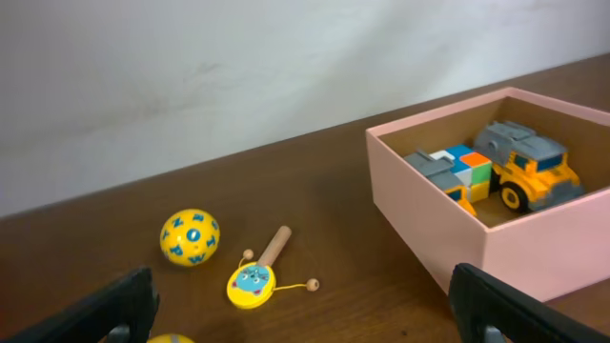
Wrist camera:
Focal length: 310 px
Query: Compared with the right side of the image, does the left side show more or less of the one-eyed yellow ball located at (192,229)?
Result: More.
Query: Because of the one-eyed yellow ball, which side of the frame is the risky lane, right or left?
Result: Left.
